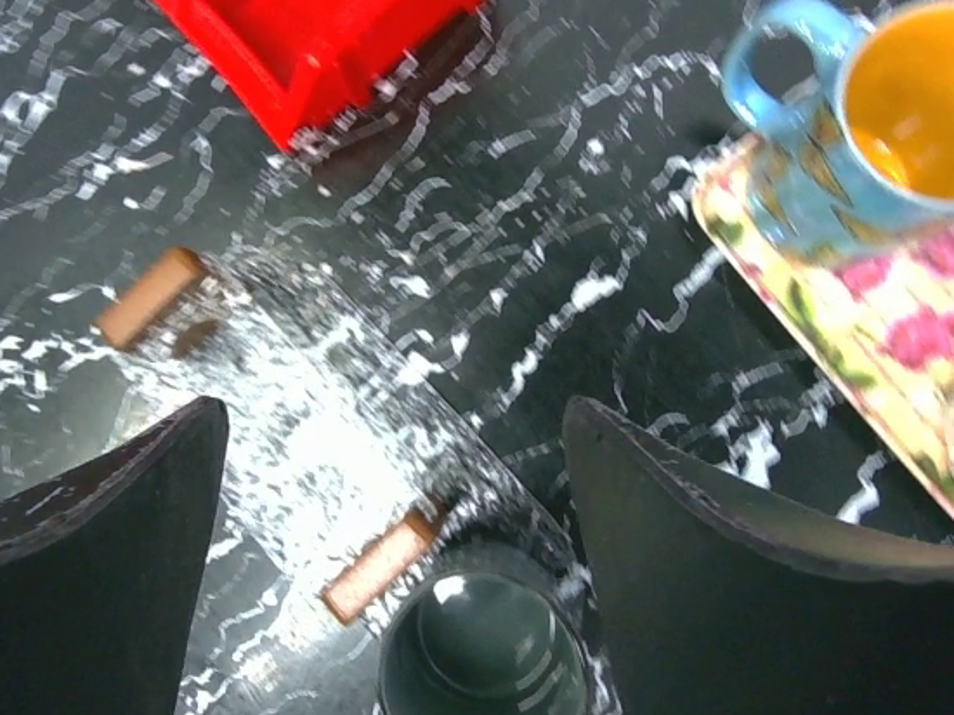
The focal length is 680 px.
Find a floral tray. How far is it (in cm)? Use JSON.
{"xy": [871, 320], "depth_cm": 35.9}
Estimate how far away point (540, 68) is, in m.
0.41
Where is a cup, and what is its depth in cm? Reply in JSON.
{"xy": [852, 163], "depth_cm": 26.6}
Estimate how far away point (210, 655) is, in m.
0.39
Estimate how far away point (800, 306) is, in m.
0.36
